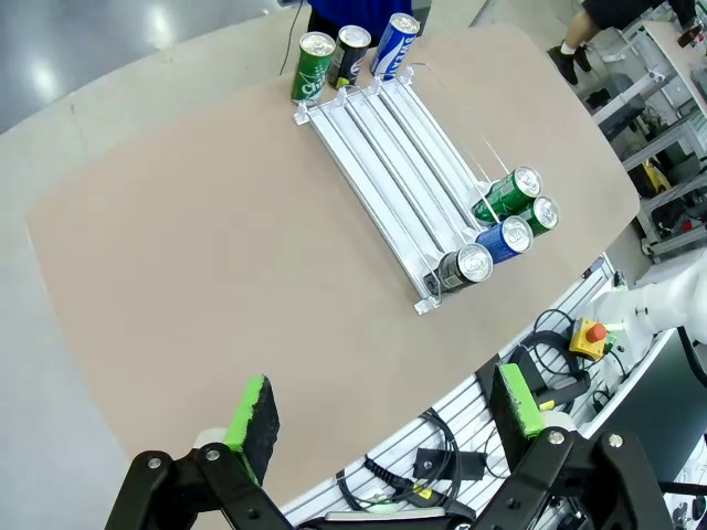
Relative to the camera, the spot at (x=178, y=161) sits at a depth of 554 millimetres.
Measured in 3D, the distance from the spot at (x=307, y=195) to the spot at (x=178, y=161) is 213 millimetres.
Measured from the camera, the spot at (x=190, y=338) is 511 millimetres away.
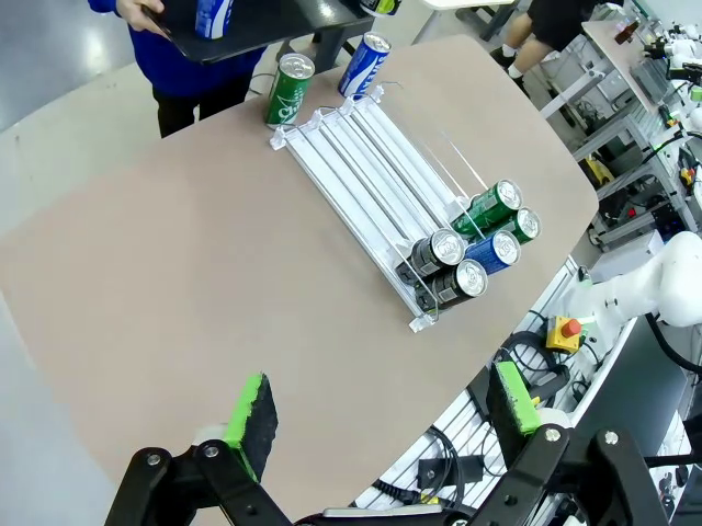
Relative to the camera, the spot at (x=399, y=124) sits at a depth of 710 millimetres.
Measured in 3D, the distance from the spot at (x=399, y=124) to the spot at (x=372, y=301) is 354 millimetres.
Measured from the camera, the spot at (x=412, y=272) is 550 millimetres away.
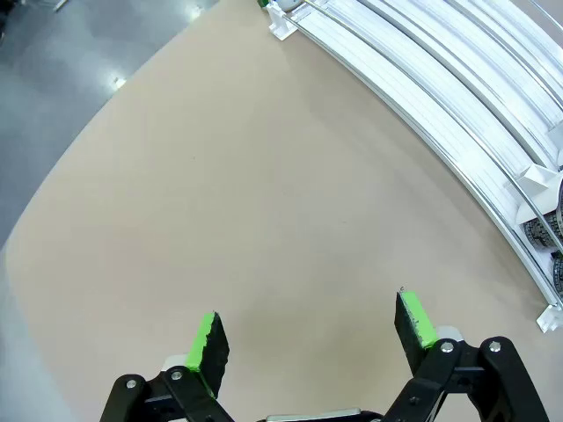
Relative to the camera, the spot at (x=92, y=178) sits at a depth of 301 millimetres.
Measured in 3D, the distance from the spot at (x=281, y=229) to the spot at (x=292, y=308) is 65 millimetres.
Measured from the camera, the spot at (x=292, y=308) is 250 millimetres away.
